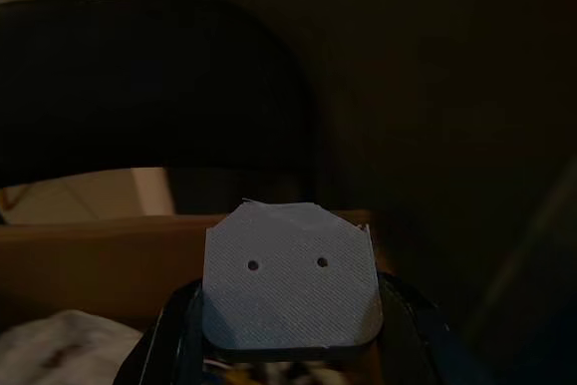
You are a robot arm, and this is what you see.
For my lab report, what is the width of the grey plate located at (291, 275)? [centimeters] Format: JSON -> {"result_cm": 4.6}
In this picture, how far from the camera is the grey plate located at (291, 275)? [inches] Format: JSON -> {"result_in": 4.2}
